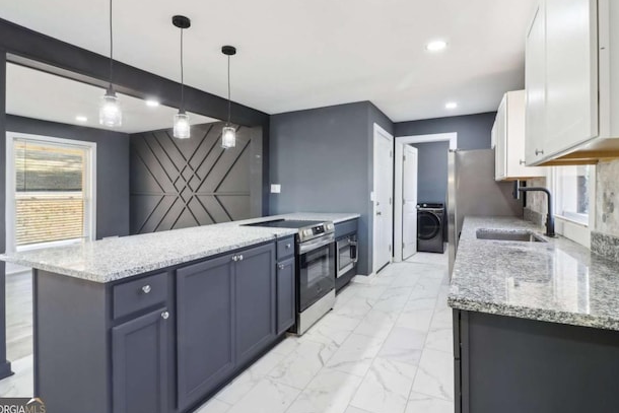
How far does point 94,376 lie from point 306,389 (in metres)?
1.17

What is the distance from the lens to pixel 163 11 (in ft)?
6.51

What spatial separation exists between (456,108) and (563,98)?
137 inches

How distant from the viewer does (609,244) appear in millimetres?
1431

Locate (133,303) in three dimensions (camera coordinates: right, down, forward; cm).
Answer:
(-77, 43, 137)

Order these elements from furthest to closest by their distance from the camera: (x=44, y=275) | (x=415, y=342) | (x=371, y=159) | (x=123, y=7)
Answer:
(x=371, y=159), (x=415, y=342), (x=123, y=7), (x=44, y=275)

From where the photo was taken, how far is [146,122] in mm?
5142

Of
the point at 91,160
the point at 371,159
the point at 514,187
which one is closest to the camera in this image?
the point at 514,187

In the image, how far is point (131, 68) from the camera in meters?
2.79

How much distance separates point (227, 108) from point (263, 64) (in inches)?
48.4

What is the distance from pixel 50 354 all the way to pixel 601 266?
249 centimetres

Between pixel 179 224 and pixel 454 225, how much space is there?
182 inches

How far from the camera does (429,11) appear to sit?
2.02 meters

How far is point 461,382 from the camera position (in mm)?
1017

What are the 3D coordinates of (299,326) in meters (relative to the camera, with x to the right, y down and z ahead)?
(-0.08, 1.01, 2.66)

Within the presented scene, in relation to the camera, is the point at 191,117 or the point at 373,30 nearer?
the point at 373,30

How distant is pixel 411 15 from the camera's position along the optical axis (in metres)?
2.06

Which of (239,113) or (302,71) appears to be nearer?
(302,71)

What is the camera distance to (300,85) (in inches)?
133

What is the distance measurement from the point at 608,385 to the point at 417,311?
2.39 m

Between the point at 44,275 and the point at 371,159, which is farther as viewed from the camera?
the point at 371,159

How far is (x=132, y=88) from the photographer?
9.26 feet

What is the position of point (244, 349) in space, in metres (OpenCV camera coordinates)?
(-0.43, 0.93, 2.04)
